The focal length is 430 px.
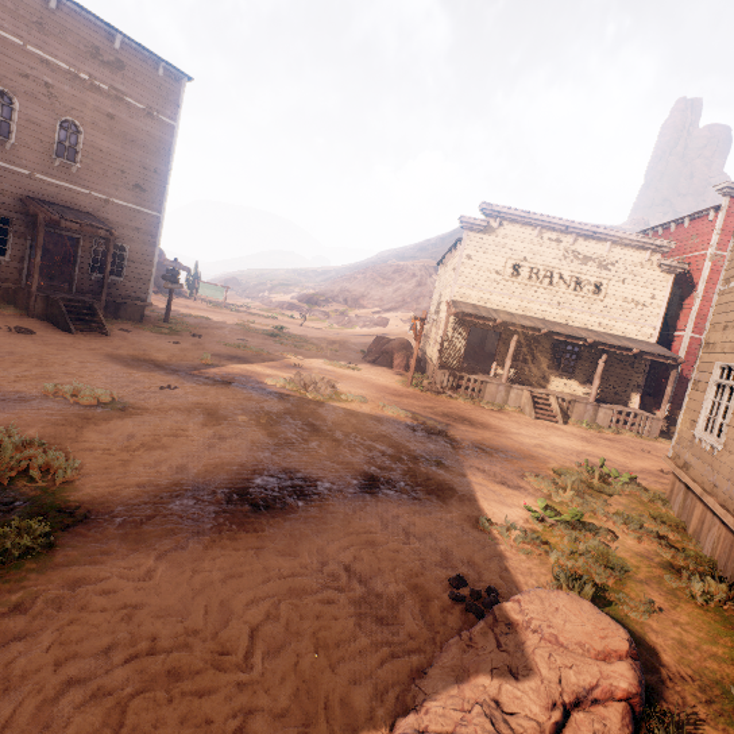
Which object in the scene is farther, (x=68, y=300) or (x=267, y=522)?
(x=68, y=300)

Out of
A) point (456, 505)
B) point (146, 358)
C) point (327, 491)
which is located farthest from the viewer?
point (146, 358)

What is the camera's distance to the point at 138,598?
12.8 feet

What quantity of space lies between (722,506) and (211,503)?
7.81 metres

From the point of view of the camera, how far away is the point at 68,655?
326 cm

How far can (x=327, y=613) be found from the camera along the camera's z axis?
4179 mm

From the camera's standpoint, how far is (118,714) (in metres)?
2.91

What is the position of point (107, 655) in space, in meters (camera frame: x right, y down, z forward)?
(-1.93, 2.14, 3.32)

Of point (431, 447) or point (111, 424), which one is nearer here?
point (111, 424)

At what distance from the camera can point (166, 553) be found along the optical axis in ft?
15.1

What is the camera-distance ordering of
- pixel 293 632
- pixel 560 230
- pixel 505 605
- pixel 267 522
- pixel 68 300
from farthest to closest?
pixel 560 230 → pixel 68 300 → pixel 267 522 → pixel 505 605 → pixel 293 632

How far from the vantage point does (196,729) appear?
290 centimetres

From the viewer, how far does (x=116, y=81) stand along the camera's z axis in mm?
16829

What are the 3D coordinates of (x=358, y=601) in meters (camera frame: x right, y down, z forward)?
(-0.09, 2.38, 4.46)

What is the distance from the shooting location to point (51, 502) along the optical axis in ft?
16.6

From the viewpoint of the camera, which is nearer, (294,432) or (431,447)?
(294,432)

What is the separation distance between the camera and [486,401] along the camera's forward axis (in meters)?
18.9

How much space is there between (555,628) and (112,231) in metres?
17.9

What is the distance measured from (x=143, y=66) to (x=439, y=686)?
885 inches

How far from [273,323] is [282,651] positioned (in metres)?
35.2

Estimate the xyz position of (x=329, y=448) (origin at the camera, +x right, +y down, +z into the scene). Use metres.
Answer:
(-0.75, 1.66, 8.88)

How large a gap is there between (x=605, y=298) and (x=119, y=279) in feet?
72.5

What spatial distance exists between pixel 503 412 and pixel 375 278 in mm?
44865
